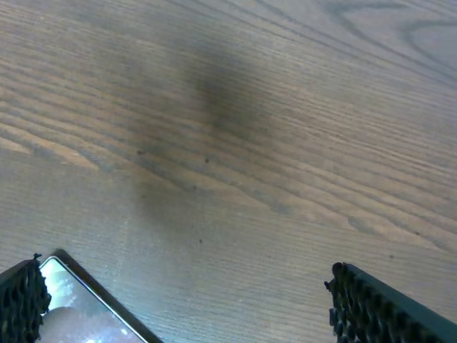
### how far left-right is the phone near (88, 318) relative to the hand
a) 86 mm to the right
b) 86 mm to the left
b

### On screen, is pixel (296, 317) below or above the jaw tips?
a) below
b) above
a

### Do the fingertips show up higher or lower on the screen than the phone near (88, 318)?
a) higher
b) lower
a

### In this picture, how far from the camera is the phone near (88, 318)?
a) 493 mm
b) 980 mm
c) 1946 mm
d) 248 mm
d

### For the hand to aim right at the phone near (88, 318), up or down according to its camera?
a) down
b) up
a

